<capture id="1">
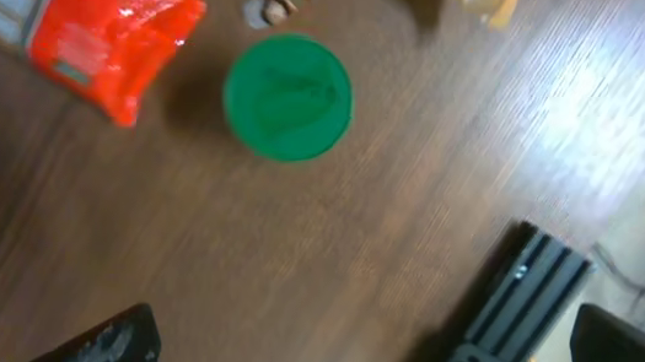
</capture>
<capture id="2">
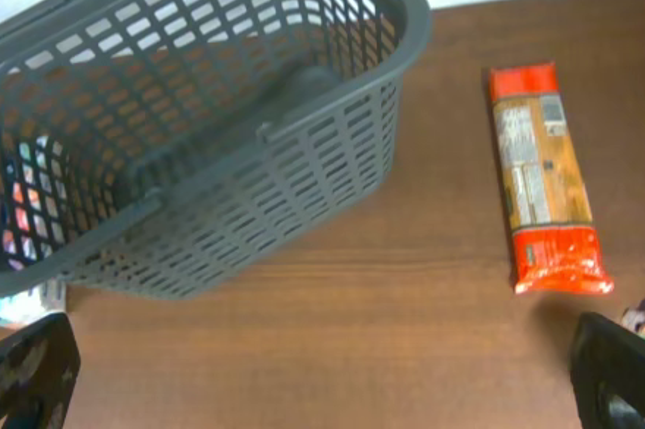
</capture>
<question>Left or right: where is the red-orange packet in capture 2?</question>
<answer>right</answer>
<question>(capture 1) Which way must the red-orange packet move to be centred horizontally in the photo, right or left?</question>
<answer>right</answer>
